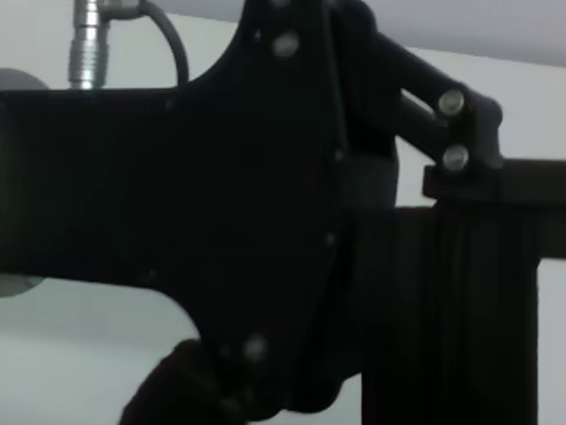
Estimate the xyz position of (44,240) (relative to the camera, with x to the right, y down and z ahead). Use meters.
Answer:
(-0.049, 0.006, 0.218)

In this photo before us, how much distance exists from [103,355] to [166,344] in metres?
0.03

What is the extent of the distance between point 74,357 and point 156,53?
0.24m

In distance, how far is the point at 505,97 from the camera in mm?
631

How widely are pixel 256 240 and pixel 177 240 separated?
18mm

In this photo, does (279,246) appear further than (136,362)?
No

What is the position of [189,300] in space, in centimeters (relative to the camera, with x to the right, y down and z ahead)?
(-1.8, 1.7, 19.9)

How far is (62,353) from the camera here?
428 millimetres

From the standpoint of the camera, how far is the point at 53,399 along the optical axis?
16.11 inches

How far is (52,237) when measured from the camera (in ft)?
0.71

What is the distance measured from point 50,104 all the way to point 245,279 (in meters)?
0.06

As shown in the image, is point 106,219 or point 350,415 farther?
point 350,415

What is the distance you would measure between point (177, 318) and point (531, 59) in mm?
322

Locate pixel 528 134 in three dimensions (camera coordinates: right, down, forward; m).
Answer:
(0.135, -0.043, 0.604)

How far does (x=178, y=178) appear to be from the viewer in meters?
0.20

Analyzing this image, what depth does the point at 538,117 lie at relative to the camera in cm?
62.0

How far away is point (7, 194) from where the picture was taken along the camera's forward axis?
223mm

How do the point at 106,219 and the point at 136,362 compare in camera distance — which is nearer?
the point at 106,219

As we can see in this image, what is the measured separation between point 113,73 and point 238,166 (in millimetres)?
407

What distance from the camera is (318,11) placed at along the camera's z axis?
19.4cm

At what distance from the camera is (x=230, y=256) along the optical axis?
0.642 ft
